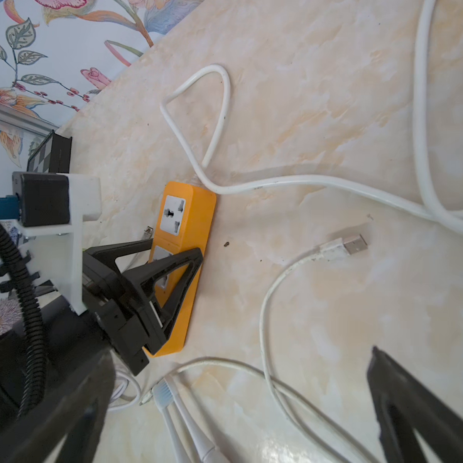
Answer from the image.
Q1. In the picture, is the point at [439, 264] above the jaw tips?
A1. Yes.

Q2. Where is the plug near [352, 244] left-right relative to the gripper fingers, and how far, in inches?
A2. Right 3.1 in.

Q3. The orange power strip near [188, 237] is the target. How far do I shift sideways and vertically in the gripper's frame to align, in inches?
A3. Left 2.0 in, down 1.2 in.

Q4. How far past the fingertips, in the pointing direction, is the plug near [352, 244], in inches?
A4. 3.8 in.

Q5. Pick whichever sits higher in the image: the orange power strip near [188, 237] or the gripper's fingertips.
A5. The orange power strip near [188, 237].

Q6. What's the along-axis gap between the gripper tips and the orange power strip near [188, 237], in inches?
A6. 5.7 in.

